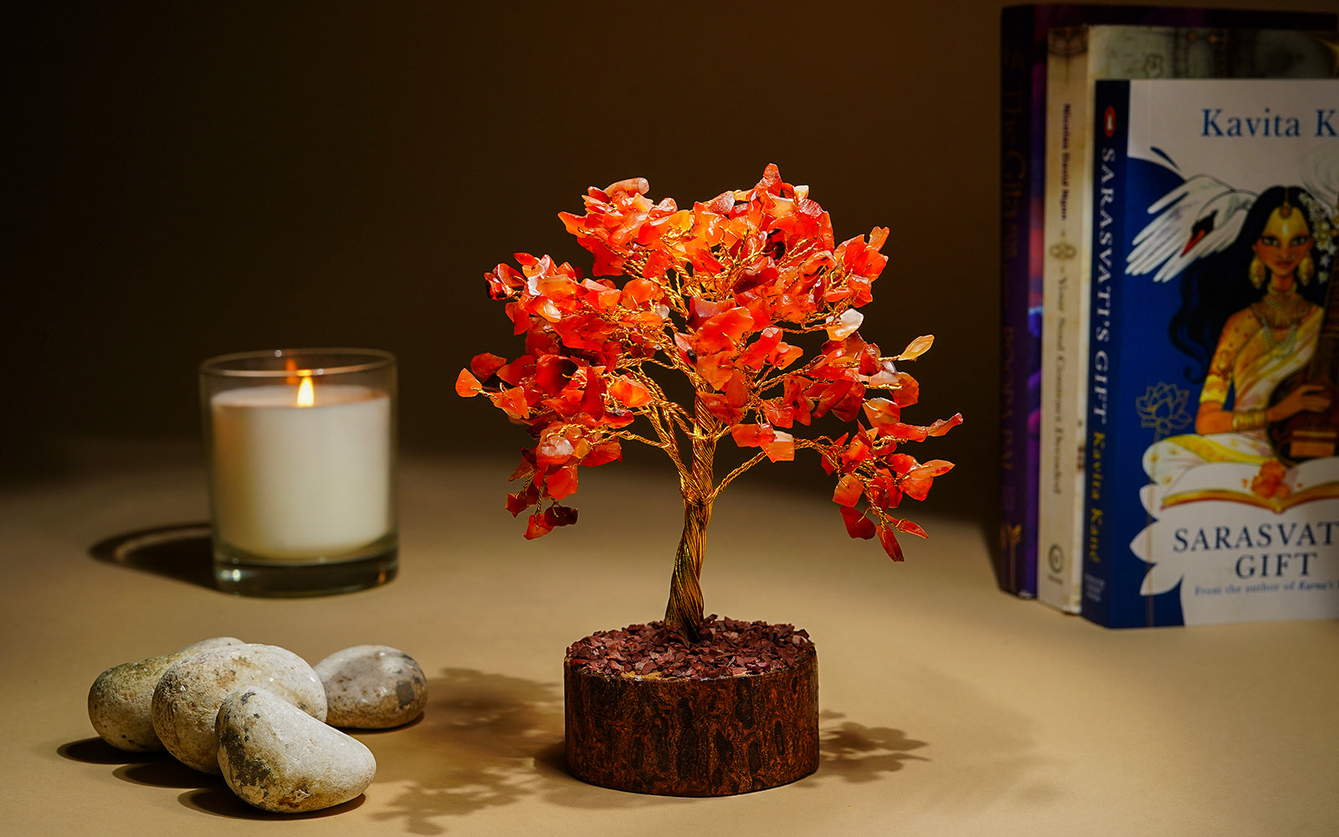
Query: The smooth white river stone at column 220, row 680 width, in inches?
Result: 1.9 in
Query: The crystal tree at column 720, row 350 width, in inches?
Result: 5.4 in
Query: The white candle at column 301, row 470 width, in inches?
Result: 2.7 in
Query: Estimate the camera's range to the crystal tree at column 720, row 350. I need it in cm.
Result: 66.9 cm
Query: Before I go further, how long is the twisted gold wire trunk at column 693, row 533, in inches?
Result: 2.8 in
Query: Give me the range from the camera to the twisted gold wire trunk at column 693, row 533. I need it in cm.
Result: 73.1 cm
